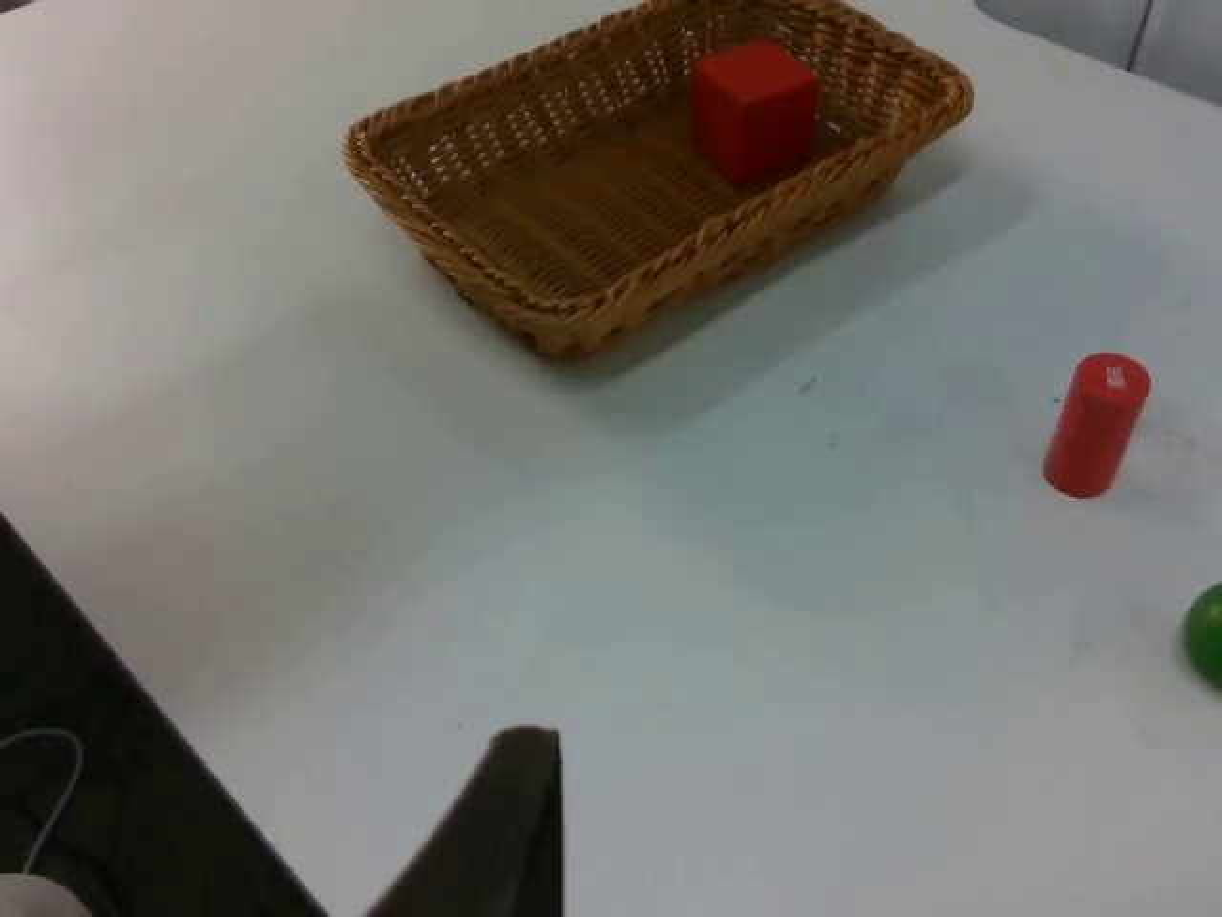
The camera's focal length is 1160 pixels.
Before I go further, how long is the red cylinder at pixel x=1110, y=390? 0.07m
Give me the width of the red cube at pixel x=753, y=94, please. 0.07m
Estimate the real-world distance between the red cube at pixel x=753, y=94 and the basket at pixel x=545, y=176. 0.13m
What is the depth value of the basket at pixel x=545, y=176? 0.66m
